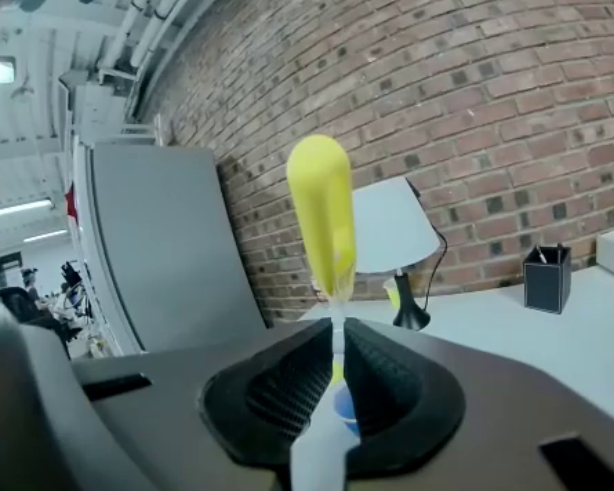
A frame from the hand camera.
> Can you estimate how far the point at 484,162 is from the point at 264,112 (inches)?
Looks like 30.9 in.
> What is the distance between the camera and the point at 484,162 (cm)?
Roughly 38.2 cm.
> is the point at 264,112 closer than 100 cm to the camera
yes
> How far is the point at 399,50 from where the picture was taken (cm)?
I'd estimate 40.1 cm.
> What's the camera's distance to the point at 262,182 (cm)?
About 82.6 cm.
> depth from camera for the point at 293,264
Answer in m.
It's roughly 0.851 m from the lens.
